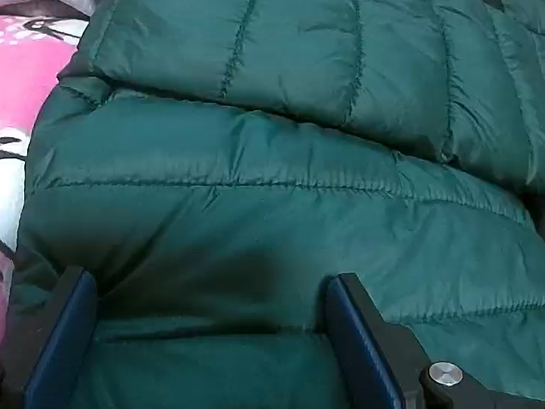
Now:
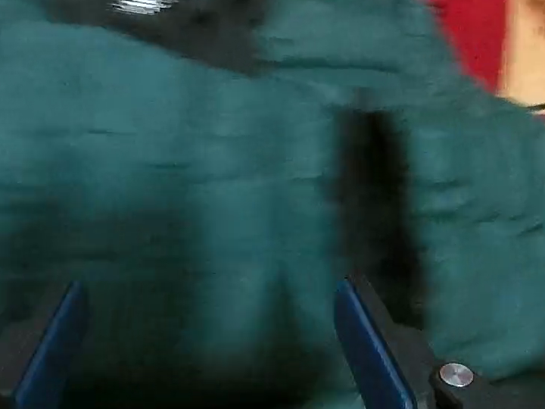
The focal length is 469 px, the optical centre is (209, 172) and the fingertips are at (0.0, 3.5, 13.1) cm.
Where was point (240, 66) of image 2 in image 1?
[497, 7]
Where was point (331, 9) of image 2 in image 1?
out of view
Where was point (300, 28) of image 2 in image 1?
[516, 1]
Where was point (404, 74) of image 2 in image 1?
out of view
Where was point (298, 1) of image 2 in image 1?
out of view
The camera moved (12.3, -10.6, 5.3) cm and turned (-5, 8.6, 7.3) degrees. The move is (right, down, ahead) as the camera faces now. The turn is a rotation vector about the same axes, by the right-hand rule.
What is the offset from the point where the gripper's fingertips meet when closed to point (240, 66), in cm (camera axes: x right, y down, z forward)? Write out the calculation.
Same point in image 1: (497, 7)
Lens distortion: too large to triangulate
Depth ≈ 23.2 cm
Right of the camera = (x − centre x) × depth ÷ focal length = (240 − 209) × 23.2 ÷ 469 = 1.5 cm
Down from the camera = (y − centre y) × depth ÷ focal length = (66 − 172) × 23.2 ÷ 469 = -5.2 cm
From the fingertips = (right, down, depth) − fingertips = (1.5, -5.2, 23.2) − (0.0, 3.5, 13.1) = (1.5, -8.7, 10.1) cm
Is that point where the fingertips would close? no
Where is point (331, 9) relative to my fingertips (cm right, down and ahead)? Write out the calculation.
Same point in image 1: out of view, so can't triangulate
Depth ≈ 26.6 cm
Right of the camera ≈ 7.4 cm
Down from the camera ≈ -9.9 cm
From the fingertips = (right, down, depth) − fingertips = (7.4, -9.9, 26.6) − (0.0, 3.5, 13.1) = (7.4, -13.4, 13.5) cm
Is that point where the fingertips would close? no
